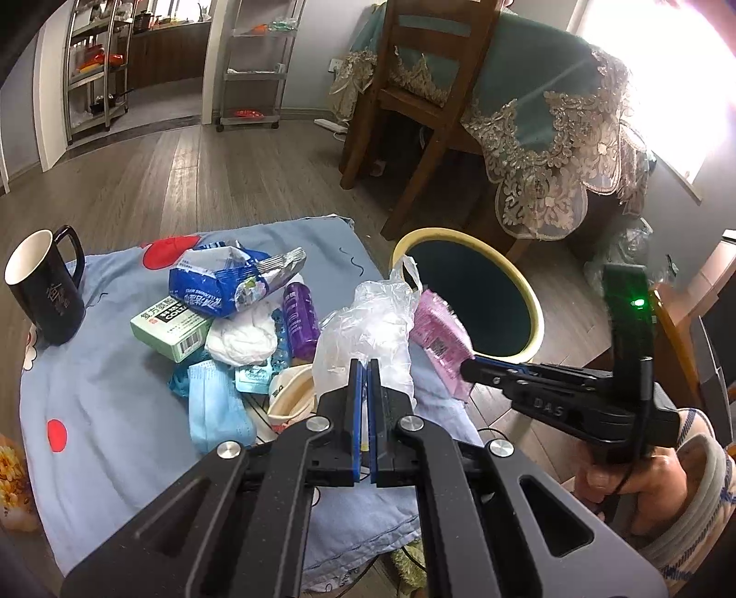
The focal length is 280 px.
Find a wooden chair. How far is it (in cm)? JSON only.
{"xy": [414, 101], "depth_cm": 63.8}
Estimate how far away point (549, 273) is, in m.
1.050
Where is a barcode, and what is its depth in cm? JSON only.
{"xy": [190, 341], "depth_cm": 19.6}
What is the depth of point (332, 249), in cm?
38.2
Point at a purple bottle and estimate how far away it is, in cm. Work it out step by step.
Pixel: (301, 318)
Edges: (283, 325), (317, 320)
Size in pixels = sqrt((317 - 283)^2 + (325 - 320)^2) = 34 px
True size: about 3.6 cm
Depth = focal length * true size / size in pixels = 280 * 3.6 / 34 = 29.6 cm
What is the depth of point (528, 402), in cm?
13.4
